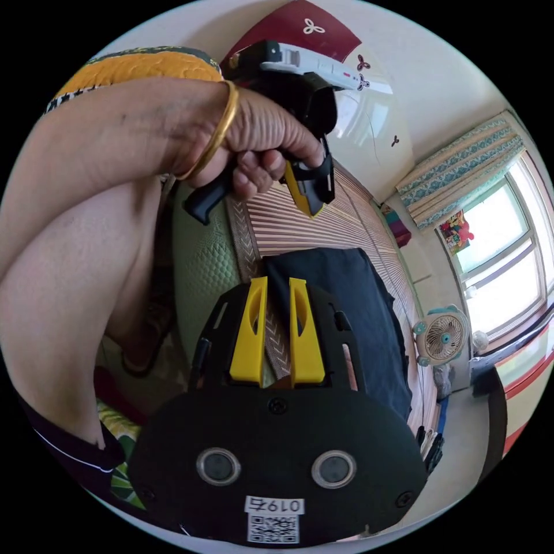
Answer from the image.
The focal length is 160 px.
Prompt: Tell me the distance from the viewpoint to pixel (x=388, y=381).
A. 0.11 m
B. 0.22 m
C. 0.43 m
D. 0.06 m
Response: C.

Prompt: Does the camera see pixel (x=381, y=212) from a shorter distance than pixel (x=371, y=366)?
A. Yes
B. No
Response: B.

Prompt: Taking depth into account, what's the distance between pixel (x=347, y=178) and pixel (x=388, y=381)?
A. 0.94 m
B. 1.76 m
Response: B.

Prompt: Looking at this photo, would you say pixel (x=347, y=178) is nearer to the camera than pixel (x=386, y=220)?
A. No
B. Yes
Response: B.

